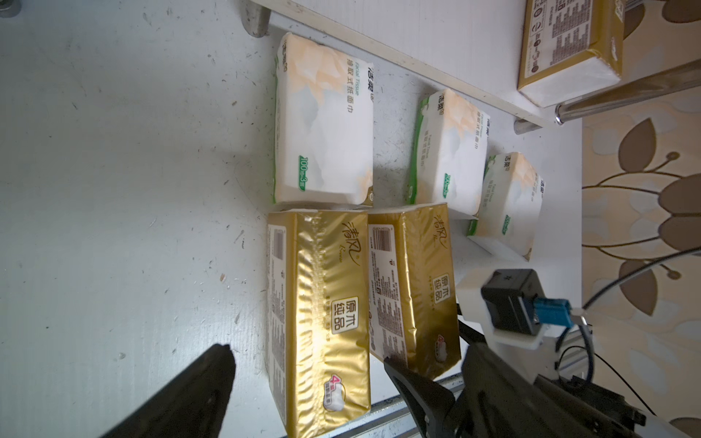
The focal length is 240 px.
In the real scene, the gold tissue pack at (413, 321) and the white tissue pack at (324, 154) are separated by 6 inches, point to point.
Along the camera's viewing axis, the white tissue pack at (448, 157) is 11 inches out.
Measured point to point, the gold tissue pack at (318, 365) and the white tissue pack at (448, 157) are 10 inches apart.
